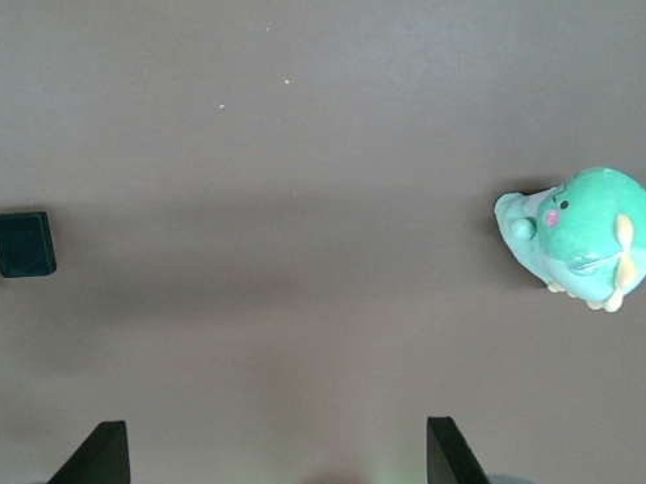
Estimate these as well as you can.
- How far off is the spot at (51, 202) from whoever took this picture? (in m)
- That's 0.645 m.
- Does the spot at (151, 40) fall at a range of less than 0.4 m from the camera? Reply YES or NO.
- NO
